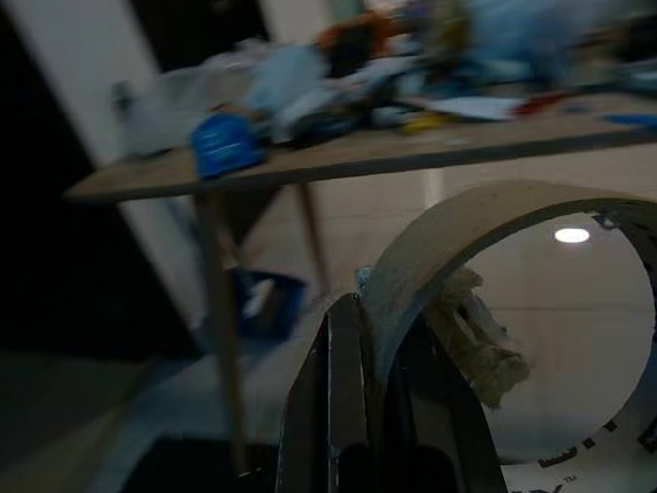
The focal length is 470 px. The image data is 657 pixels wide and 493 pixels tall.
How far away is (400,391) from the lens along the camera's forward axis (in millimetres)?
73

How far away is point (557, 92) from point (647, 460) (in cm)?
45.3

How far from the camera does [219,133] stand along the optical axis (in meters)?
0.57

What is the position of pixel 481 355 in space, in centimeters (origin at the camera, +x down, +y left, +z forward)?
(2.8, -3.9, 12.0)

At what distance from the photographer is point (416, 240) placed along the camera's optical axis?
0.09 m

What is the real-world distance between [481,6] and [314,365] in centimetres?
59.7

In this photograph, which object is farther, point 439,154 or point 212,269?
point 212,269

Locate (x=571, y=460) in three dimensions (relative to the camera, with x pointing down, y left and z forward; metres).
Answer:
(0.060, -0.068, 0.134)

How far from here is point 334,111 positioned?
58.8 cm

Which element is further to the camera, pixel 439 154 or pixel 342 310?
pixel 439 154

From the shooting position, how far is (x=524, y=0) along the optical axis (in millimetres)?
542

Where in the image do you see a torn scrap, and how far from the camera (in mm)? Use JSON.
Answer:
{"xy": [477, 331], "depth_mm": 119}

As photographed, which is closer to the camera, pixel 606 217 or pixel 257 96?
pixel 606 217

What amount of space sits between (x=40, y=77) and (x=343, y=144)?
32.34 inches

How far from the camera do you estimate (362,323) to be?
91 millimetres

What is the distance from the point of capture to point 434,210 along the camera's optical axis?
3.93 inches

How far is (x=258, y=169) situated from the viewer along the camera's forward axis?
553mm

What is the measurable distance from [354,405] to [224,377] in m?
0.91
